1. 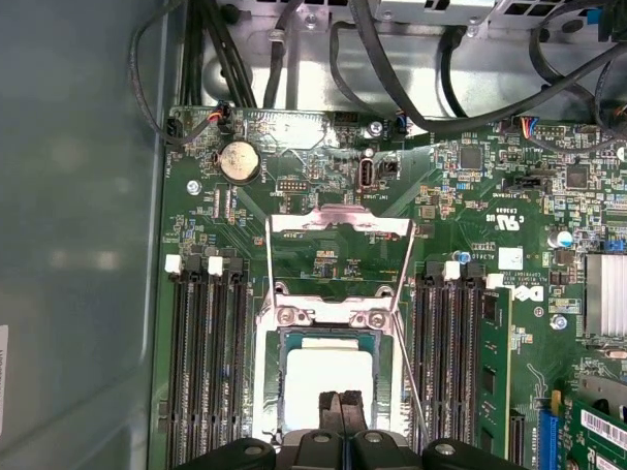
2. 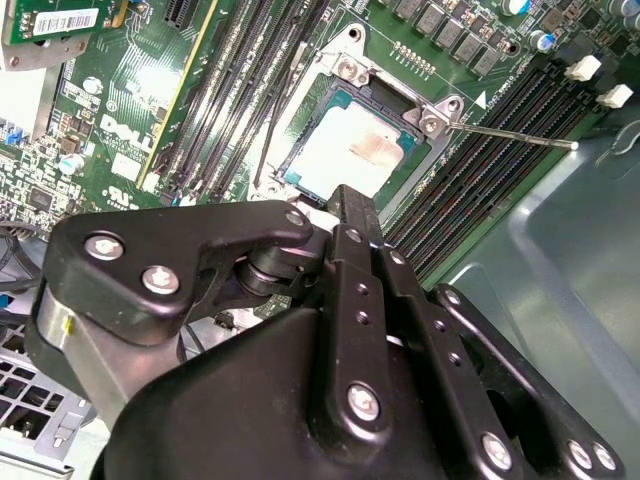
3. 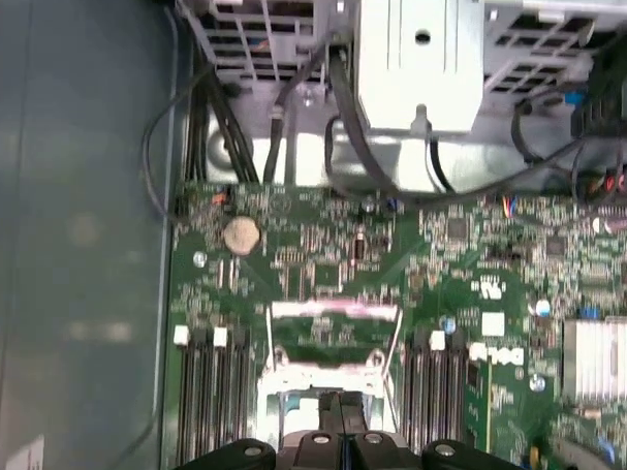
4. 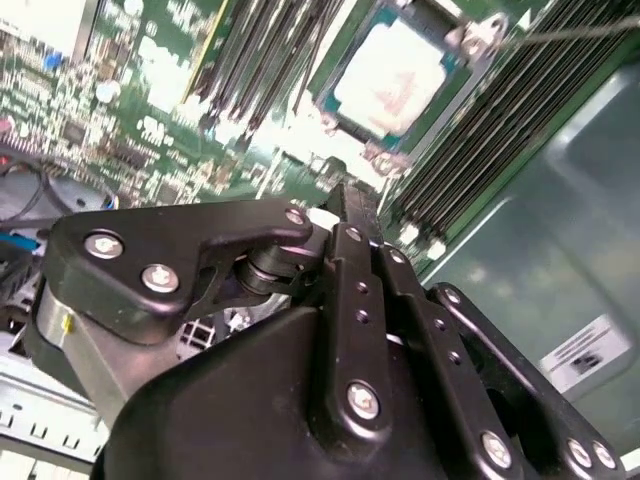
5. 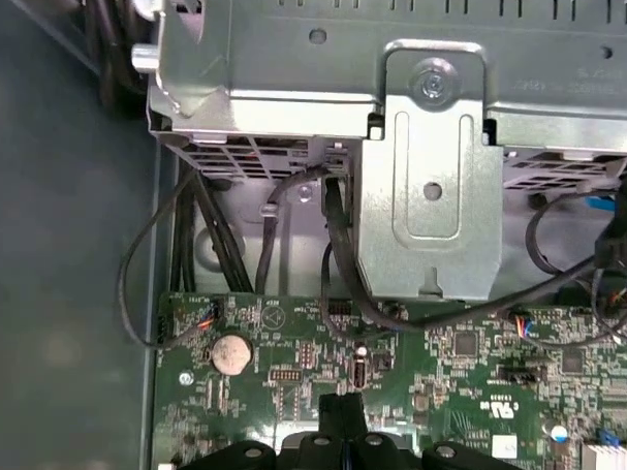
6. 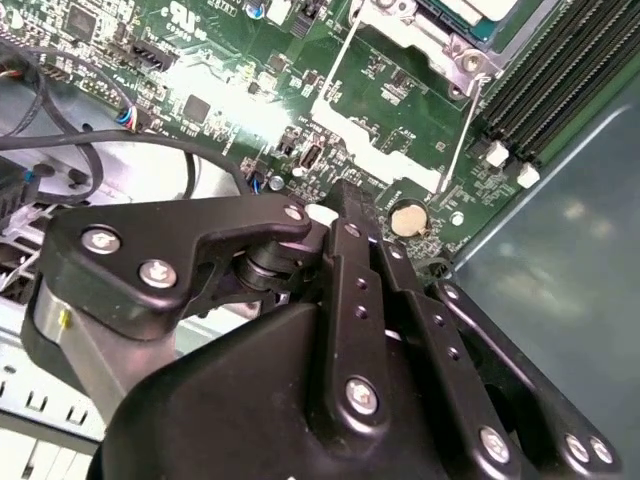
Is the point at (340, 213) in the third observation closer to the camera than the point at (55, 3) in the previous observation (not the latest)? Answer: No.
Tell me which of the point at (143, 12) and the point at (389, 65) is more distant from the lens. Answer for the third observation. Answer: point at (143, 12)
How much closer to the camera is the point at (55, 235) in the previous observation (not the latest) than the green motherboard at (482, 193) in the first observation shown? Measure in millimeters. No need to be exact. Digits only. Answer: 87
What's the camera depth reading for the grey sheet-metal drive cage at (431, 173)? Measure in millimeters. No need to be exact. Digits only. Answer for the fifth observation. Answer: 139
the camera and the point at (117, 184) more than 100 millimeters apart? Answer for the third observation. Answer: Yes.
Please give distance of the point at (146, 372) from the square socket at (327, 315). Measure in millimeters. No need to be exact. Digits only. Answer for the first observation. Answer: 97
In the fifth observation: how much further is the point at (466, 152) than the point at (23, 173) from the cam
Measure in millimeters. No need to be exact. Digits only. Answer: 20
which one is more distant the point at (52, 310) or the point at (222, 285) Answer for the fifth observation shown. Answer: point at (222, 285)
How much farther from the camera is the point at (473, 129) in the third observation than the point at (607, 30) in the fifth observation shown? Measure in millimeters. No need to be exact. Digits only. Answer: 113
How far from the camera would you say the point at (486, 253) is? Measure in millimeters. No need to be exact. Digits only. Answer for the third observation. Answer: 237
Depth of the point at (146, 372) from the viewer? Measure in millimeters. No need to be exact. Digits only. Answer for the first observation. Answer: 206
